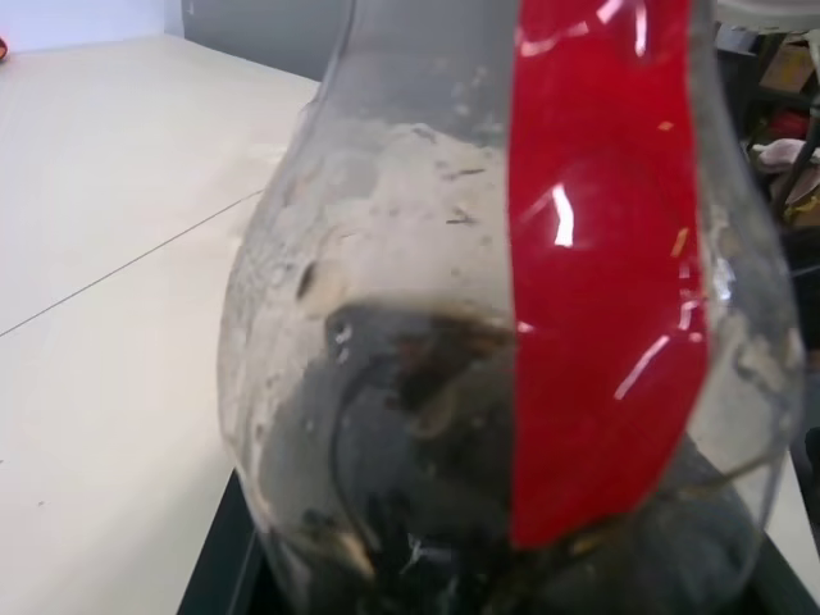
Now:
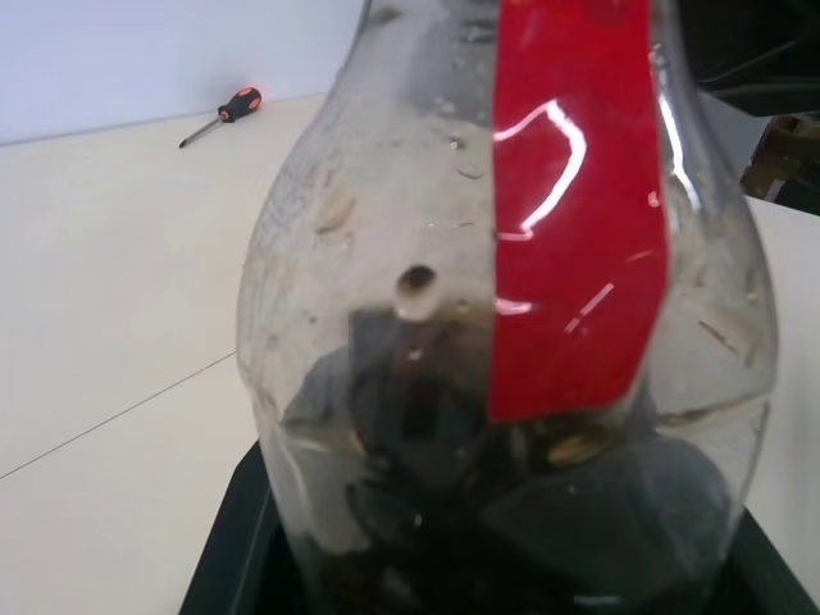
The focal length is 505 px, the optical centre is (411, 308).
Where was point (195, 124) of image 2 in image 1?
out of view
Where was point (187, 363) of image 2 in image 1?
out of view
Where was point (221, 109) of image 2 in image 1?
out of view
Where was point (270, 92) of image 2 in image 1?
[21, 41]
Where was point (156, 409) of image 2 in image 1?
out of view
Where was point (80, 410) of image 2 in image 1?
out of view
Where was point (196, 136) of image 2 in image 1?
out of view
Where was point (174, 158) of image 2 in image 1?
out of view
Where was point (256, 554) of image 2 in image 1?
on the gripper
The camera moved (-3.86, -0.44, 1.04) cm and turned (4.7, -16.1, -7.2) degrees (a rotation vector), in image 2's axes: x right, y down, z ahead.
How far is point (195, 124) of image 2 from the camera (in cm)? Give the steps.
Same point in image 1: out of view, so can't triangulate
Depth ≈ 57.0 cm
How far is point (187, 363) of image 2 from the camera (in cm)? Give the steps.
Same point in image 1: out of view, so can't triangulate
Depth ≈ 26.1 cm
